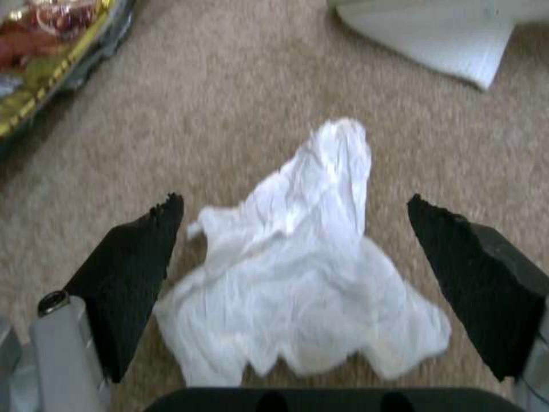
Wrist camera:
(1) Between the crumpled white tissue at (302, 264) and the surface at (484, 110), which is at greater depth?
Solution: the surface at (484, 110)
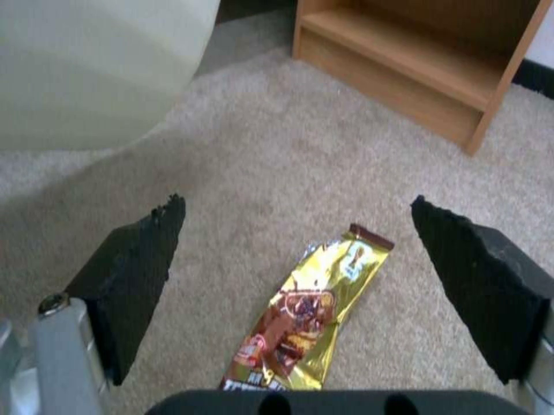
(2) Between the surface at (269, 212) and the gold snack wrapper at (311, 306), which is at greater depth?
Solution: the surface at (269, 212)
